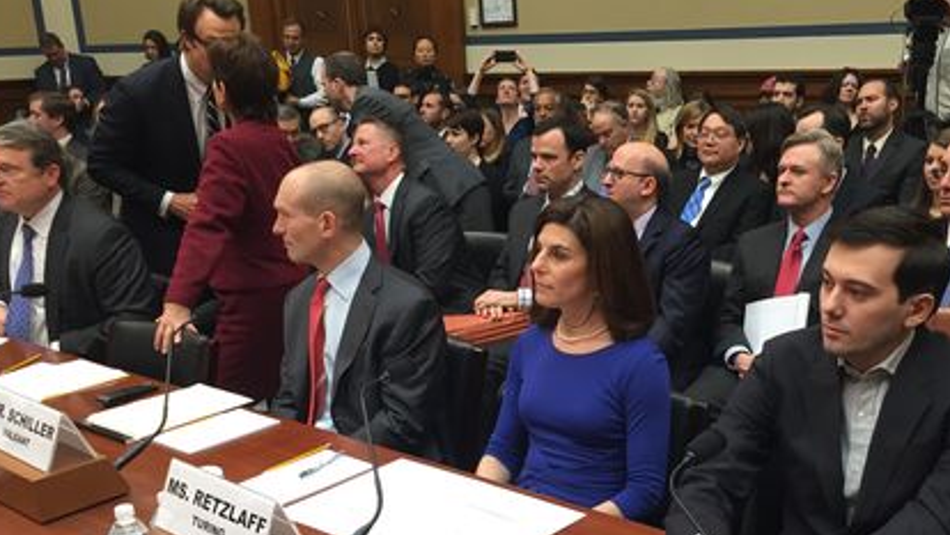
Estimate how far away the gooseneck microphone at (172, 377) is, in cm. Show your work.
Edges: (123, 323), (123, 468)
Physical span across the line of sight ~ 28.9 cm
Span in the image = 468 - 323 = 145 px
Focal length ~ 1020 px
Distance from the camera = focal length * physical span / span in the image = 1020 * 28.9 / 145 = 203.3 cm
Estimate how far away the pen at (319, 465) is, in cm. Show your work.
Edges: (299, 477), (339, 454)
Physical span across the line of sight ~ 9.2 cm
Span in the image = sqrt((339 - 299)**2 + (477 - 454)**2) = 46 px
Distance from the camera = focal length * physical span / span in the image = 1020 * 9.2 / 46 = 204.0 cm
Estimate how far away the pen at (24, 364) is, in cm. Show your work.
Edges: (2, 372), (41, 355)
Physical span across the line of sight ~ 11.7 cm
Span in the image = sqrt((41 - 2)**2 + (372 - 355)**2) = 43 px
Distance from the camera = focal length * physical span / span in the image = 1020 * 11.7 / 43 = 277.5 cm
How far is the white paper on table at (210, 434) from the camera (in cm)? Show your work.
Edges: (167, 447), (268, 415)
Physical span across the line of sight ~ 23.3 cm
Span in the image = sqrt((268 - 167)**2 + (447 - 415)**2) = 106 px
Distance from the camera = focal length * physical span / span in the image = 1020 * 23.3 / 106 = 224.2 cm
